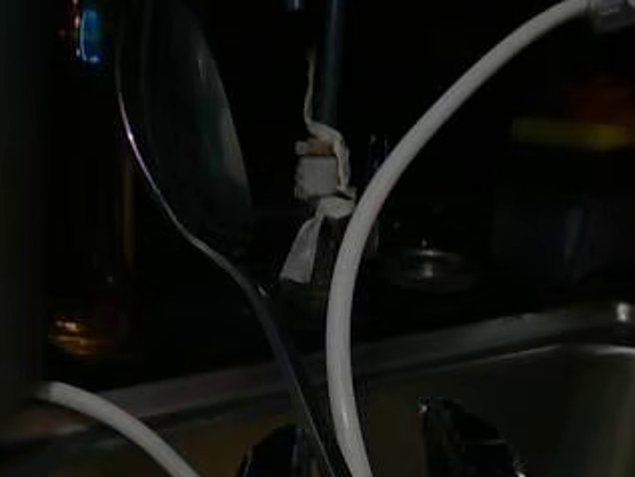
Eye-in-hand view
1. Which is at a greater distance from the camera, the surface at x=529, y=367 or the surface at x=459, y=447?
It's the surface at x=529, y=367.
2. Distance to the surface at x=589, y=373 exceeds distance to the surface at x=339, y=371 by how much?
224 millimetres, approximately.
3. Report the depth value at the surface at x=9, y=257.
The depth is 354 millimetres.
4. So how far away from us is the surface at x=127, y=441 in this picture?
Estimated at 410 millimetres.
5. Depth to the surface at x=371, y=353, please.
Depth: 507 millimetres.
